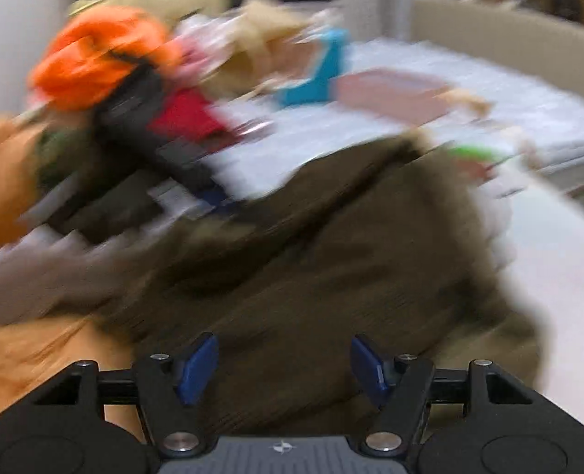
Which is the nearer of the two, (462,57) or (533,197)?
(533,197)

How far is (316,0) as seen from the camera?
233.5 centimetres

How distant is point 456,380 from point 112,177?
0.863 feet

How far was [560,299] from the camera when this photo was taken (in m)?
0.244

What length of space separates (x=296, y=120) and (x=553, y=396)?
593mm

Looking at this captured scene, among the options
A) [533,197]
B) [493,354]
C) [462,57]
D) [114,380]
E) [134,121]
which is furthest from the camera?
[462,57]

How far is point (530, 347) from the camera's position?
18.4 centimetres

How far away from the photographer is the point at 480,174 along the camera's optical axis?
0.404 meters

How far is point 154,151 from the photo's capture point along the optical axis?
8.78 inches

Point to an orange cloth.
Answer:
[98,58]

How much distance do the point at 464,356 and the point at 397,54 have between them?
5.004 feet

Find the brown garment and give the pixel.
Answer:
(347, 248)

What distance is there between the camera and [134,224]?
0.839 feet

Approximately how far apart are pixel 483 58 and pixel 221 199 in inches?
70.70

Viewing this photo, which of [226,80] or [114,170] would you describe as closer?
[114,170]

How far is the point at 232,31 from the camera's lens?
716mm

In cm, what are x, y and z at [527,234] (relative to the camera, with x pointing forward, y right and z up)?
(31.1, 25.6, 0.7)

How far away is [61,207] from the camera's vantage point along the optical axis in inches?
9.42

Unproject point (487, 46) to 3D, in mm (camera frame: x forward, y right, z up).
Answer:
(1342, 993, 986)
